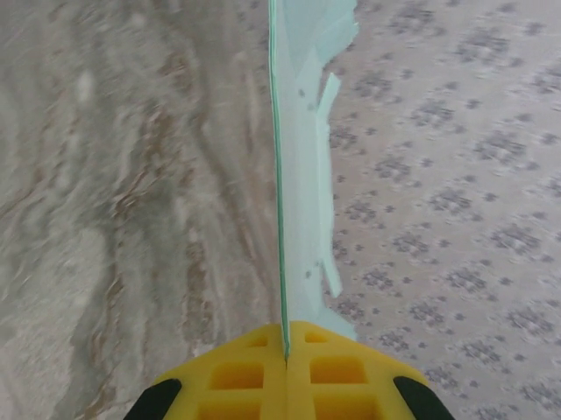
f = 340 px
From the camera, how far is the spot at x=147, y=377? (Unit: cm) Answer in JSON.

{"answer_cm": 34.0}

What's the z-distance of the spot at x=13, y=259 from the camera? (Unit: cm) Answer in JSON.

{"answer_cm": 26.8}

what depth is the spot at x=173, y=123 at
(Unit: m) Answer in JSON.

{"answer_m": 0.400}

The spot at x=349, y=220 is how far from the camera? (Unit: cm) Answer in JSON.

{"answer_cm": 54.7}

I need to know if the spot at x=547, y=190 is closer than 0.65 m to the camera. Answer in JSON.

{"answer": true}

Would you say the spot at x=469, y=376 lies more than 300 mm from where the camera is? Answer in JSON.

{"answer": true}

